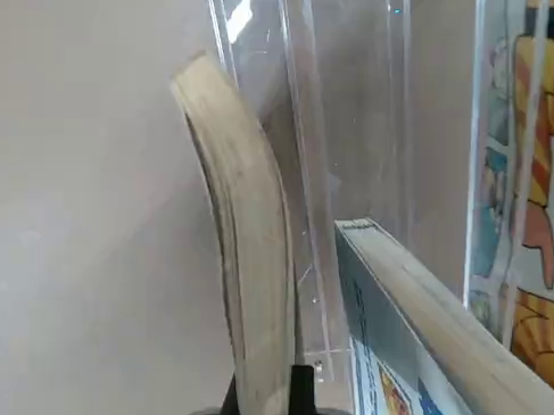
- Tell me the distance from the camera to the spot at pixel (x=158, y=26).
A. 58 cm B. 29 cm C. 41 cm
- B
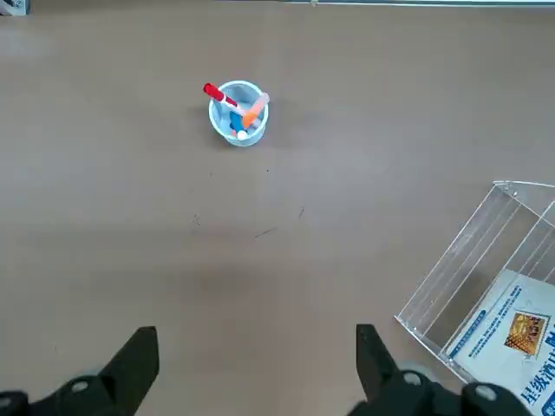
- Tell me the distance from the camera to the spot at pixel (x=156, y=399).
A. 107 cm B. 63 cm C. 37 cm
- B
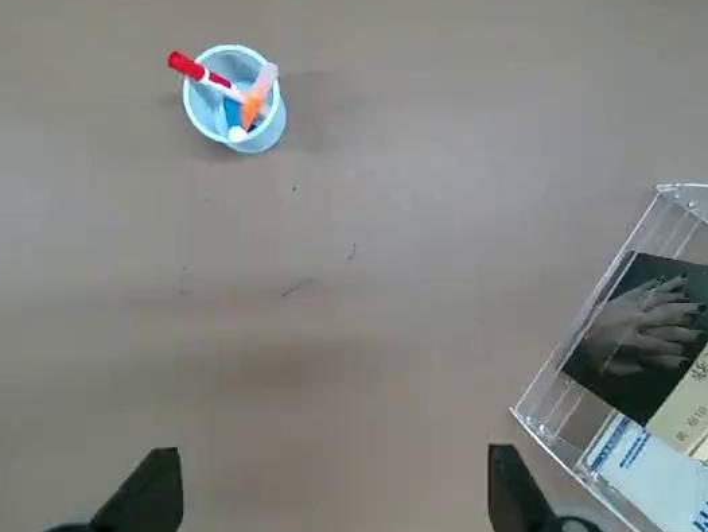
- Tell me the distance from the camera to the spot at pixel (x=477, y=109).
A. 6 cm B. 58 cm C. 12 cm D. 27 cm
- B
